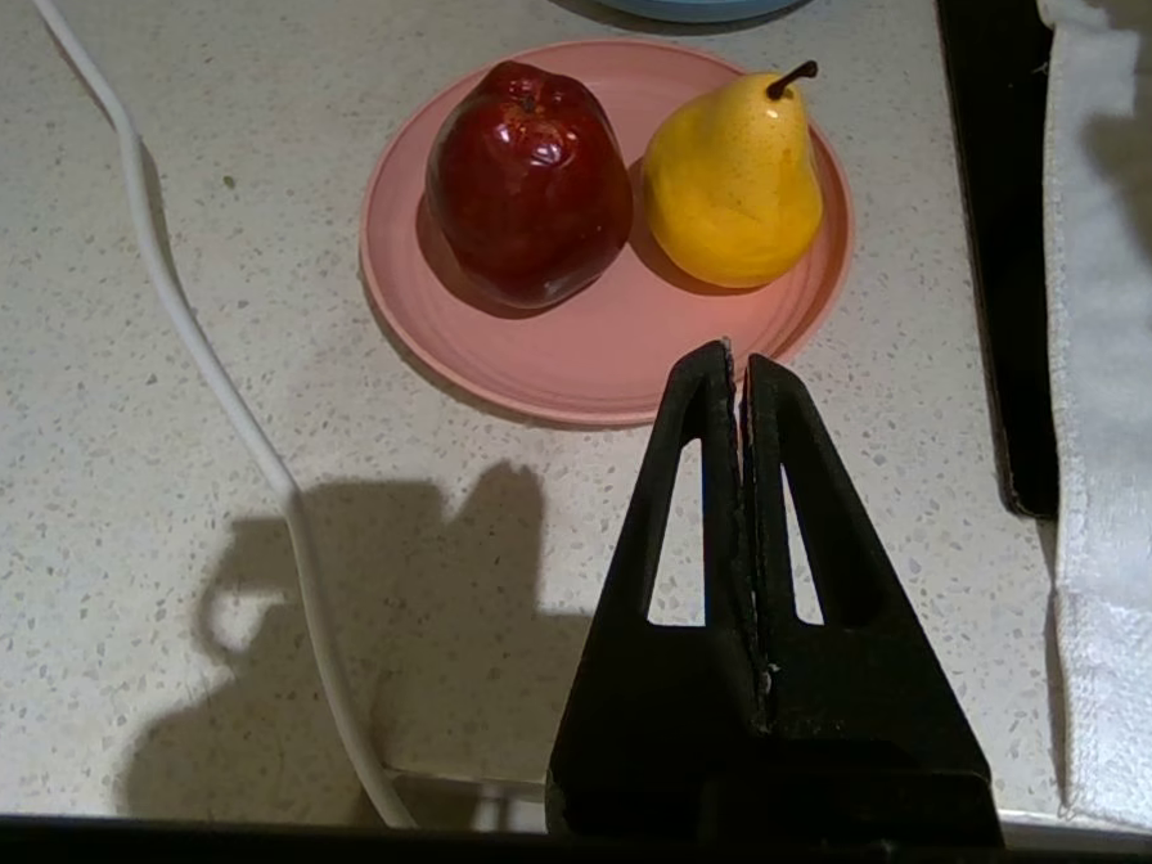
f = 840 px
Let's figure out how wide the apple is. Round it. Reply in plain English.

Maybe 0.07 m.

Could you tell me whether the pear would fit into a gap 0.04 m wide?

No.

Give me the range from the camera to the pink plate. Round it. Reply in plain English.

Depth: 0.32 m.

Estimate how far from the lens the apple is. Round it. Reply in plain English.

That's 0.27 m.

